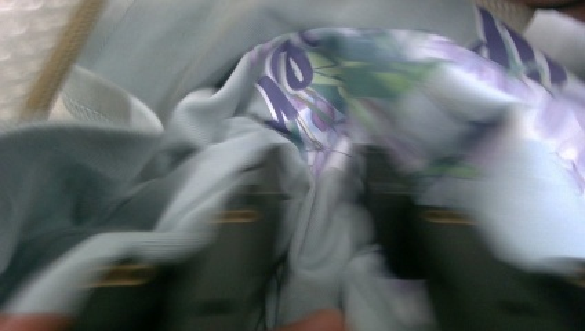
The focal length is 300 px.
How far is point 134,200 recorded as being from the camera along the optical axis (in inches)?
3.34

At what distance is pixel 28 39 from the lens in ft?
0.388

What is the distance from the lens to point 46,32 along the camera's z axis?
12.0 centimetres

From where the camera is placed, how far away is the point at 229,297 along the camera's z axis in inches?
2.02

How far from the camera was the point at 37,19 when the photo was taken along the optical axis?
4.79 inches

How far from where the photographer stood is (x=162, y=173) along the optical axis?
8.6cm

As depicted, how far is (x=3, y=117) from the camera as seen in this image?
0.350ft

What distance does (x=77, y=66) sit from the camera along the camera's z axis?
0.101 metres
